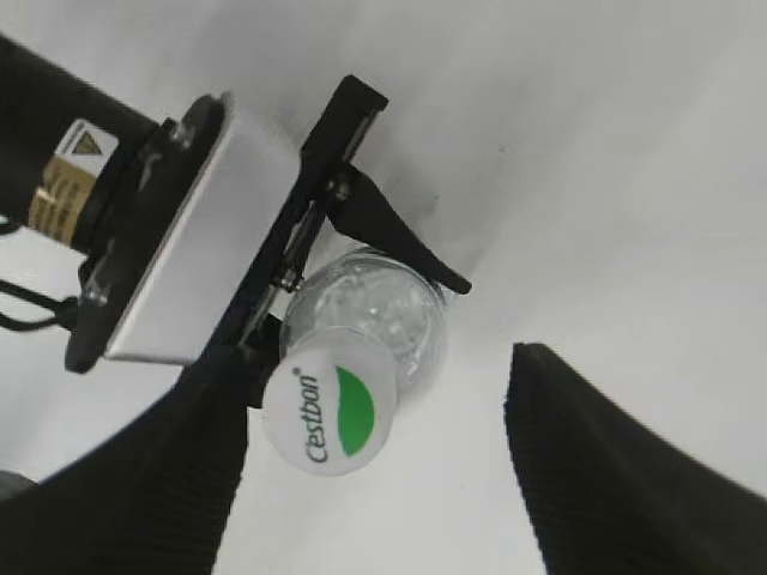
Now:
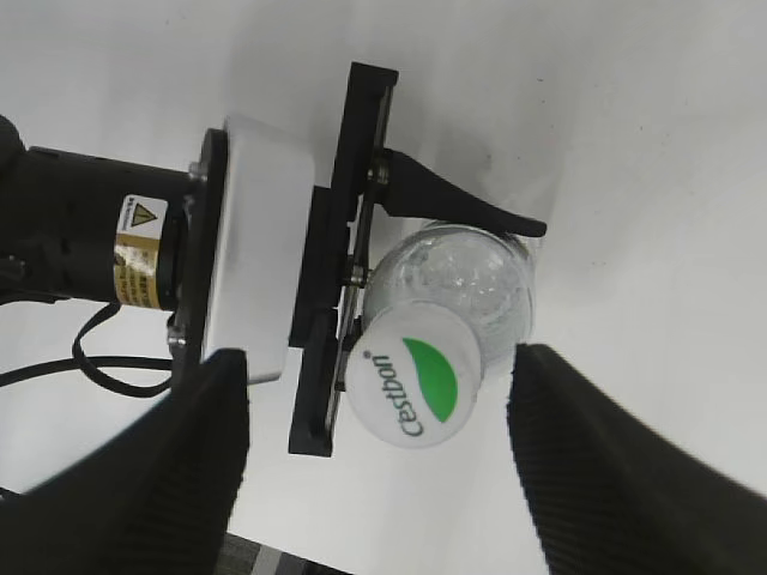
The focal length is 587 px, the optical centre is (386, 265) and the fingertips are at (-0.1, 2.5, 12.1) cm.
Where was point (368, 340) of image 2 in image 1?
[300, 358]
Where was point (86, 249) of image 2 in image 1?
[12, 157]
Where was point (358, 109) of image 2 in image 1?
[340, 120]
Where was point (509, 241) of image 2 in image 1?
[435, 288]
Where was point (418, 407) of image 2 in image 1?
[329, 436]
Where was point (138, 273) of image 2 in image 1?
[61, 204]
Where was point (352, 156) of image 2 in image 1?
[322, 163]
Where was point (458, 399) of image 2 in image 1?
[370, 439]
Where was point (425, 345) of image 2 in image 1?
[355, 378]
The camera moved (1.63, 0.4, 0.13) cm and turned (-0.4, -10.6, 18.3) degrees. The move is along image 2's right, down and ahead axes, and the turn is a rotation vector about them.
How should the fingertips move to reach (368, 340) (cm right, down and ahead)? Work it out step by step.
Match in image 1: (300, 358)
Lens distortion: small
With the camera's turn undone = (300, 358) rotated by (0.4, 10.6, -18.3) degrees = (440, 358)
Disparity in x = 440 - 368 = 72 px
Pixels from centre = 440 - 386 = 54 px
Depth = (focal length * move right - pixels from centre * move ahead) / disparity = (587 * 1.63 - 54 * 0.13) / 72 = (956.81 - 7.02) / 72 = 949.79 / 72 = 13.2 cm
Right of the camera = (x - centre x) * depth / focal length = (368 - 386) * 13.2 / 587 = -0.4 cm
Down from the camera = (y - centre y) * depth / focal length = (340 - 265) * 13.2 / 587 = 1.7 cm
Offset = (right, down, depth) - fingertips = (-0.4, 1.7, 13.2) - (-0.1, 2.5, 12.1) = (-0.3, -0.8, 1.1) cm
Between the fingers? maybe
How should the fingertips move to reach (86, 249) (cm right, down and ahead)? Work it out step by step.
Match in image 1: (12, 157)
Lens distortion: small
With the camera's turn undone = (12, 157) rotated by (0.4, 10.6, -18.3) degrees = (135, 258)
Disparity in x = 135 - 86 = 49 px
Pixels from centre = 135 - 386 = -251 px
Depth = (focal length * move right - pixels from centre * move ahead) / disparity = (587 * 1.63 - (-251) * 0.13) / 49 = (956.81 - (-32.63)) / 49 = 989.44 / 49 = 20.2 cm
Right of the camera = (x - centre x) * depth / focal length = (86 - 386) * 20.2 / 587 = -10.3 cm
Down from the camera = (y - centre y) * depth / focal length = (249 - 265) * 20.2 / 587 = -0.6 cm
Offset = (right, down, depth) - fingertips = (-10.3, -0.6, 20.2) - (-0.1, 2.5, 12.1) = (-10.2, -3.1, 8.1) cm
Between the fingers? no
